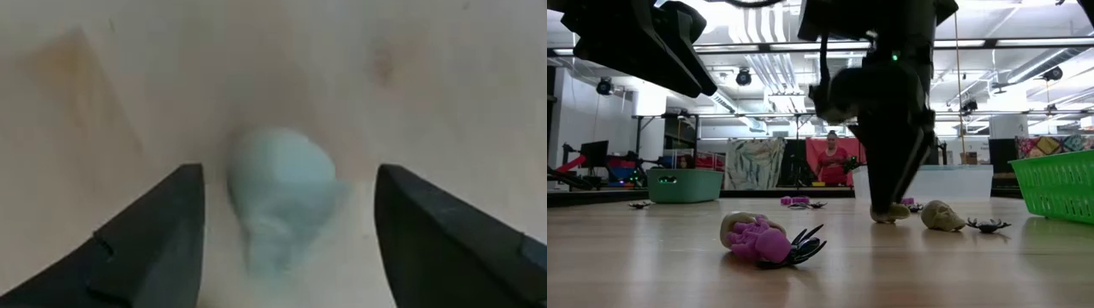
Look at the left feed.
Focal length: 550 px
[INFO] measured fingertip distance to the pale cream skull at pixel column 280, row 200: 7 mm
